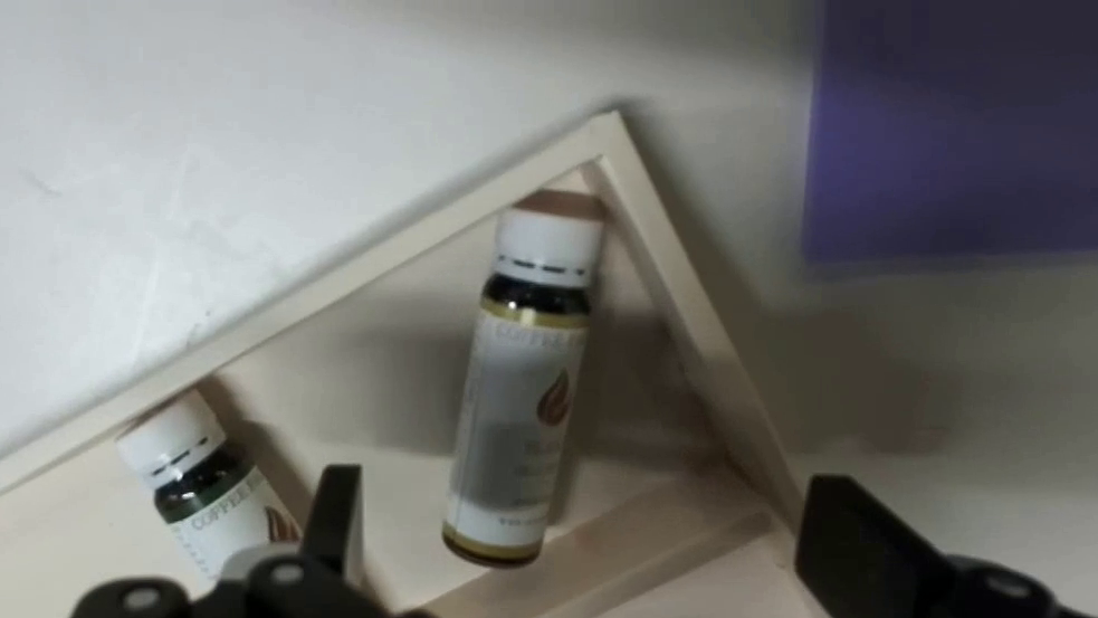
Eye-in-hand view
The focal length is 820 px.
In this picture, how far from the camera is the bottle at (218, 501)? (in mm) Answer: Close to 185 mm.
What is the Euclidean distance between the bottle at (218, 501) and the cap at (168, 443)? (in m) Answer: About 0.017 m.
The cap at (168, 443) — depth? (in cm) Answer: Around 18.3 cm.
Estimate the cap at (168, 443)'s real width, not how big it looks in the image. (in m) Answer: Looks like 0.015 m.
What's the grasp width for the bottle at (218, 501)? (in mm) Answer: About 23 mm, judging by the image.
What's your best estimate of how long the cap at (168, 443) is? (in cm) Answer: Around 2.2 cm long.
